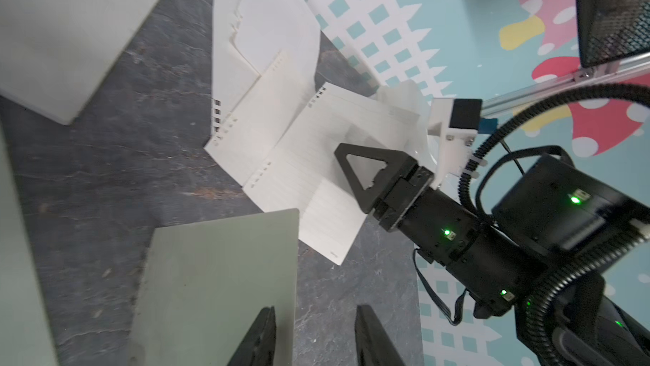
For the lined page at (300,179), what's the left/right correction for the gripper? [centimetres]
1.4 cm to the left
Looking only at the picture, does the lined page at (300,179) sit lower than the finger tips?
no
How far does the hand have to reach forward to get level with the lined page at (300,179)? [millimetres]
209 mm
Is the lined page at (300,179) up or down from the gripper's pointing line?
down
